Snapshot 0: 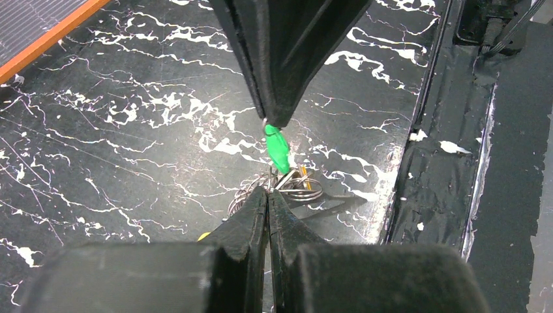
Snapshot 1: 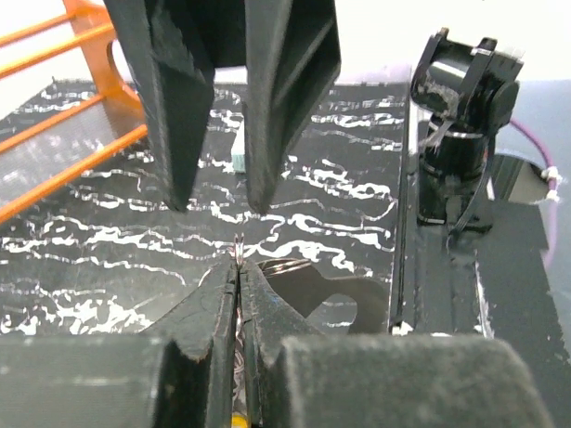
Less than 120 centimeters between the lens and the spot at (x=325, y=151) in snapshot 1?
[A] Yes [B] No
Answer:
A
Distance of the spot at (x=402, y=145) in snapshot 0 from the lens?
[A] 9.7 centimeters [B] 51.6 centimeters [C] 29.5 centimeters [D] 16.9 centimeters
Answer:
C
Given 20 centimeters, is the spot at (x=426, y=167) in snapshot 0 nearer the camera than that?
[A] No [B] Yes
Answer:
A
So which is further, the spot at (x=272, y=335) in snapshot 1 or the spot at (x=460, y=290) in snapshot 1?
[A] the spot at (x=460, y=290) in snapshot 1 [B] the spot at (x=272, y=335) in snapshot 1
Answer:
A
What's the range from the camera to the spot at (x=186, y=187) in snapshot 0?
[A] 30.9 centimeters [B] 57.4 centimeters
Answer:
A
